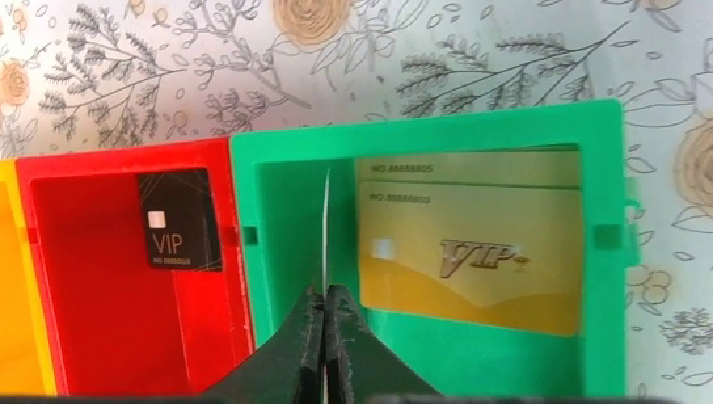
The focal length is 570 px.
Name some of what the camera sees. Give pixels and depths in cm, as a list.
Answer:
- black card (178, 219): 28.2 cm
- red bin (109, 160): 21.9 cm
- thin credit card (324, 219): 21.7 cm
- gold card (468, 253): 21.9 cm
- green bin (423, 144): 16.6 cm

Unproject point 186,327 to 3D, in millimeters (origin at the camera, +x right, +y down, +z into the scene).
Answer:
(-98, 72, 318)

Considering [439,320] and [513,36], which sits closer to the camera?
[513,36]

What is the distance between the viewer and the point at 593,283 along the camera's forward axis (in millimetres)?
153

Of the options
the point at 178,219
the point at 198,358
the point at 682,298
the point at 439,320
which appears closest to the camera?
the point at 682,298

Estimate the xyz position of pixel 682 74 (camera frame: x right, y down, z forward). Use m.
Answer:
(0.114, -0.044, 0.204)

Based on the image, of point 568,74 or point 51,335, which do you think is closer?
point 568,74

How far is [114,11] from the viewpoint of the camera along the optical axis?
309 mm

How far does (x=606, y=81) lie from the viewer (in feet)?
0.705

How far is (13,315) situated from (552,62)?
1.126ft

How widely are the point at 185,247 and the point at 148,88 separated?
3.64 inches

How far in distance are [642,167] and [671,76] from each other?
0.033 m

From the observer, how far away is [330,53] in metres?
0.259

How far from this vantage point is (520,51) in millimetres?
225

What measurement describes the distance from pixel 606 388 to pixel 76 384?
0.767 feet

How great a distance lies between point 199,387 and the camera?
1.059ft

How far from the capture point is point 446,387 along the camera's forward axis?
0.254 m

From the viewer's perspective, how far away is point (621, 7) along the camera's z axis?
20.9cm
